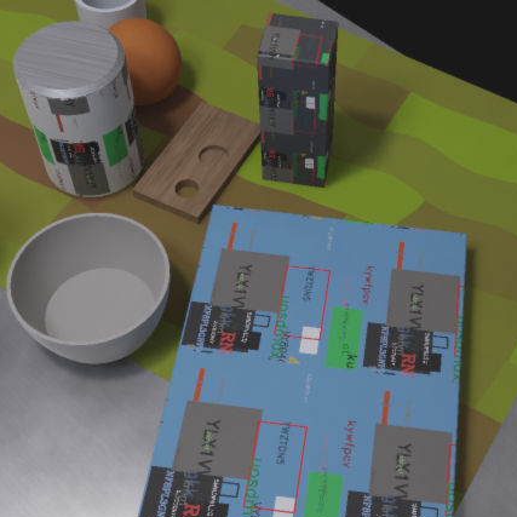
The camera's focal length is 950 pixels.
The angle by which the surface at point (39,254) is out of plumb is 12 degrees.
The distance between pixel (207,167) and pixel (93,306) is 5.5in.
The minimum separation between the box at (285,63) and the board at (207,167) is 0.3in.
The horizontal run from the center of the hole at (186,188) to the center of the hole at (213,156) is 1.4in.
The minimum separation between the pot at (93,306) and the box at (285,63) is 4.3in.
